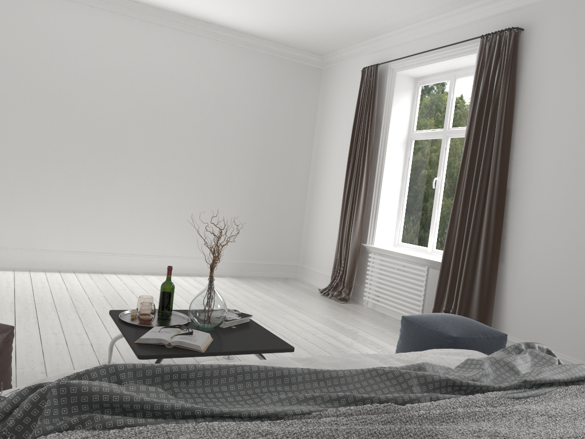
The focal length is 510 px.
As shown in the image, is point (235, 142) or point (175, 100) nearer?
point (175, 100)

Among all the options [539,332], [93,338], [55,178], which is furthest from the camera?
[55,178]

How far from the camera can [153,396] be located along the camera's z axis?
1.20 metres

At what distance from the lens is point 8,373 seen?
7.39 feet

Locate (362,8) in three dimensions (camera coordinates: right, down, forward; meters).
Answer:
(0.69, -2.07, 4.98)

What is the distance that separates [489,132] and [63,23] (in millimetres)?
4420

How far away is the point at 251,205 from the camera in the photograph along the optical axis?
21.6 ft

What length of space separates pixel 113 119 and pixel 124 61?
66cm

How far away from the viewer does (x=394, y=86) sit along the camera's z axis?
5.60 metres

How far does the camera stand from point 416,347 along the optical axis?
334cm

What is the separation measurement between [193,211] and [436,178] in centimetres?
290

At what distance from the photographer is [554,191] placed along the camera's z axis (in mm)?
3820

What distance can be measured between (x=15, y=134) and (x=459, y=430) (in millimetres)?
5343

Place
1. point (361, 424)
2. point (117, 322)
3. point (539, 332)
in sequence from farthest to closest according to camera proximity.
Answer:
point (539, 332) > point (117, 322) > point (361, 424)

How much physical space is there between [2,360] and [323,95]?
17.9 ft

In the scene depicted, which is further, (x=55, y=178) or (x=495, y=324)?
(x=55, y=178)

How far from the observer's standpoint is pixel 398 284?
17.2ft

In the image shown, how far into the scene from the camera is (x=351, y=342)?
160 inches

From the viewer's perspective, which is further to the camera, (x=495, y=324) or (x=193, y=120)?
(x=193, y=120)

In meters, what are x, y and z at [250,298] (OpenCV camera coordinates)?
(-0.44, 0.82, 5.32)

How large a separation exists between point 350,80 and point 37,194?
3.84m

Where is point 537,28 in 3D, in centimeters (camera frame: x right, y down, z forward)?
(197, -153, 406)

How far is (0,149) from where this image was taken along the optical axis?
5.18 metres
